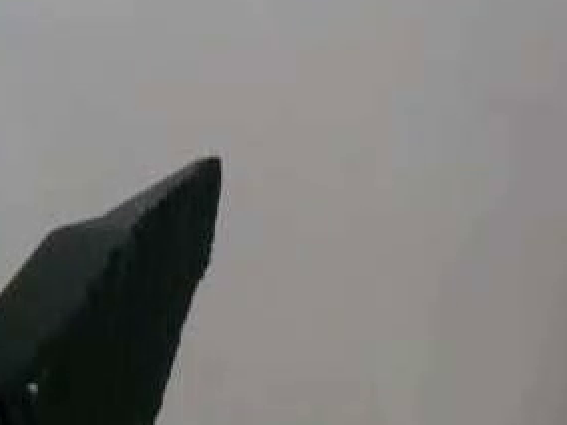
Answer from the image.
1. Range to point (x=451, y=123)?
43.9 centimetres.
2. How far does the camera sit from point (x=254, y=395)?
52.3 centimetres.
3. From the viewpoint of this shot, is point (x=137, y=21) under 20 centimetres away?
No.
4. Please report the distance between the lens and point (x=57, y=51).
48.7 centimetres.
